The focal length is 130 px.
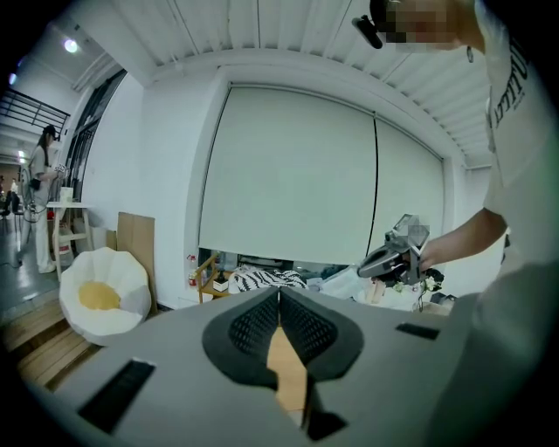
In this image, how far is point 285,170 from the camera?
47.26 inches

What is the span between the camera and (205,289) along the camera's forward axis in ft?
2.35

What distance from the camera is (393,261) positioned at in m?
0.23

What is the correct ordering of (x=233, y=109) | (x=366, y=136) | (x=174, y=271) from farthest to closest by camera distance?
(x=366, y=136), (x=233, y=109), (x=174, y=271)

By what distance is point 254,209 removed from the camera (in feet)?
3.97

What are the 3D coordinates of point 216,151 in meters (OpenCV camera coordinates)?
(-0.636, -0.707, 1.148)

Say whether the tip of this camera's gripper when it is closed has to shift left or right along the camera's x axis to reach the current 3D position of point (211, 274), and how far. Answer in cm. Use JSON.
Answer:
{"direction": "left", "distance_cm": 52.5}

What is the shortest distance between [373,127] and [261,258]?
2.26 metres

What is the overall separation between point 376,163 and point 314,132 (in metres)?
0.81

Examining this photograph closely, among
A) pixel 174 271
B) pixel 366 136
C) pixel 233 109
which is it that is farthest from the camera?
pixel 366 136

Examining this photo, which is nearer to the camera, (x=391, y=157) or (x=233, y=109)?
(x=233, y=109)

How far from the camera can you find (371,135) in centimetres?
122.5

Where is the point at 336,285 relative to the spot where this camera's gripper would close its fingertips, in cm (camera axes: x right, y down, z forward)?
(12.9, 9.9, 17.8)

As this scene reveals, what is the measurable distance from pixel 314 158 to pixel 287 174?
0.32 meters

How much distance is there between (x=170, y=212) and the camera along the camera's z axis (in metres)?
0.96

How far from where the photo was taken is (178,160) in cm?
92.8

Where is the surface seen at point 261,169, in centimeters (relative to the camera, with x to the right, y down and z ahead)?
(-17.5, -49.6, 118.7)

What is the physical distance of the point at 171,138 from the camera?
2.980 ft

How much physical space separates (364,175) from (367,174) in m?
0.05

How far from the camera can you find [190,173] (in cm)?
94.5

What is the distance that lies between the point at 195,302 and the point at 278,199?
128.6 cm

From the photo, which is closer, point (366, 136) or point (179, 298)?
point (179, 298)

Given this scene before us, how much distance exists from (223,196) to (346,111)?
5.584 ft

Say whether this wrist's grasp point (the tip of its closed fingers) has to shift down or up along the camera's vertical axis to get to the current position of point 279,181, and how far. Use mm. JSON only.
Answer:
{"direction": "up", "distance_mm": 440}

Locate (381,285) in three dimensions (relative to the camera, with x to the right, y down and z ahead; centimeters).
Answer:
(103.7, 65.5, 108.3)

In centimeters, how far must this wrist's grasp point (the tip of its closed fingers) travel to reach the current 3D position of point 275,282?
86.1

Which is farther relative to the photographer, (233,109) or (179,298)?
(233,109)
